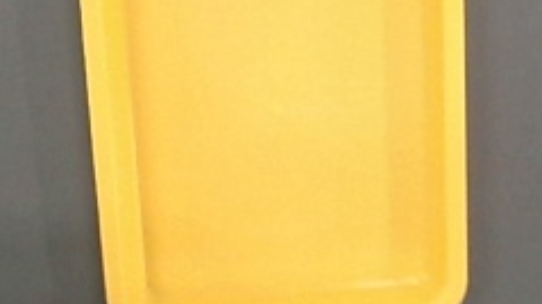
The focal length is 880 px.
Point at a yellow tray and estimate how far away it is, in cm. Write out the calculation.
Position in the image: (271, 91)
Endpoints: (89, 115), (465, 100)
Size in pixels = √((465 − 89)² + (115 − 100)²) = 376 px
True size ≈ 26.7 cm
Distance from the camera = focal length × true size ÷ size in pixels = 880 × 26.7 ÷ 376 = 62.5 cm
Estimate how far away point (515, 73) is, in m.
0.654
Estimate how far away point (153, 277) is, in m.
0.668
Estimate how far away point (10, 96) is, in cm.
64.5
